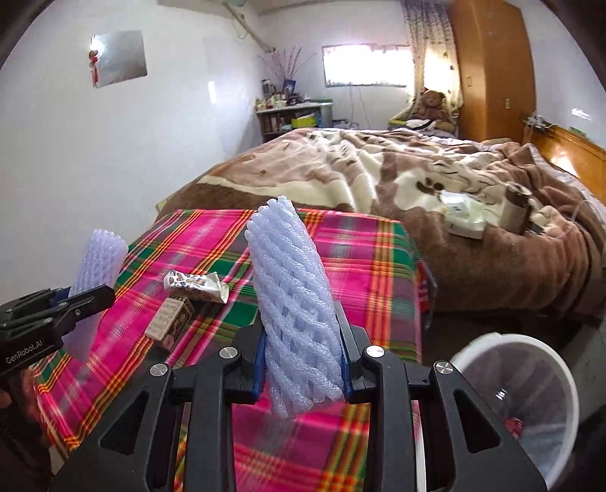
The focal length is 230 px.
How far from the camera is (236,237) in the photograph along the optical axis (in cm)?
41.6

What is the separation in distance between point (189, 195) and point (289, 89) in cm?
221.4

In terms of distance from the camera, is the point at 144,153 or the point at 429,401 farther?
the point at 144,153

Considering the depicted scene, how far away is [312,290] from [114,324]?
1.156 ft

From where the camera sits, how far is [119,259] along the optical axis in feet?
0.499

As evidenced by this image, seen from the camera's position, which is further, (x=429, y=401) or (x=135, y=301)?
(x=135, y=301)

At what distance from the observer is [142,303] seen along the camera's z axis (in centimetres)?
30.2

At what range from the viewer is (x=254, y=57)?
183.7 cm

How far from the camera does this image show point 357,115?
2.185 metres

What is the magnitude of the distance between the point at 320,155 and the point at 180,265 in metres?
0.855

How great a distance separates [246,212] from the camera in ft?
1.561

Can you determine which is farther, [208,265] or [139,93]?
[139,93]

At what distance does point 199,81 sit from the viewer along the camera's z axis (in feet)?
4.363

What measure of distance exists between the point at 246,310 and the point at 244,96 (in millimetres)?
2300

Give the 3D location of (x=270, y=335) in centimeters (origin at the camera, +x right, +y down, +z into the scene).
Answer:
(-1.0, 3.2, 8.4)

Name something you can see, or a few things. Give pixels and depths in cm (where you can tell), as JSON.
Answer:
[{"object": "cup", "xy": [517, 206]}, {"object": "crumpled wrapper", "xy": [197, 285], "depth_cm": 26.9}, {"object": "tissue pack", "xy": [466, 215], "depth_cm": 42.4}, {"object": "wooden wardrobe", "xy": [492, 68]}, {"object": "shelf", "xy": [291, 113], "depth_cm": 216.7}, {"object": "white trash bin", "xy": [522, 408]}]

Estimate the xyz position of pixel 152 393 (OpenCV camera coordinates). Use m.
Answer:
(-0.045, 0.044, 0.052)

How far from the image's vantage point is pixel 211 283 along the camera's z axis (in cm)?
27.8
